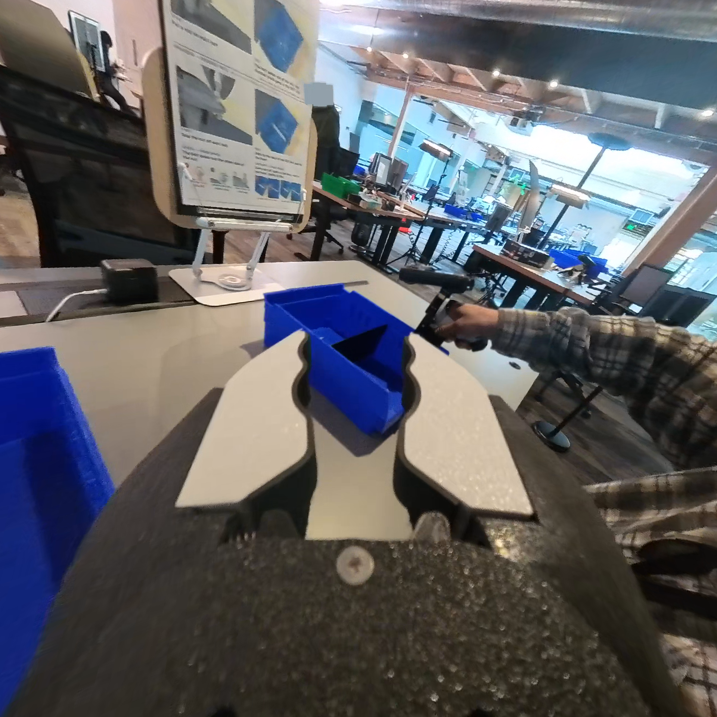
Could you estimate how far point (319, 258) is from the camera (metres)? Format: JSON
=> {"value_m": 3.322}
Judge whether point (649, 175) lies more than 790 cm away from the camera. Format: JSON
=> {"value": false}
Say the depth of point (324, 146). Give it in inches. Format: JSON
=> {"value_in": 136.1}
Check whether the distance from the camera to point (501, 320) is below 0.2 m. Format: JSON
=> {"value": false}
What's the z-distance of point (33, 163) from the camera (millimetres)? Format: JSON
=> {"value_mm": 824}
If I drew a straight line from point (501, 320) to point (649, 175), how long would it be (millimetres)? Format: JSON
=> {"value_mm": 6874}
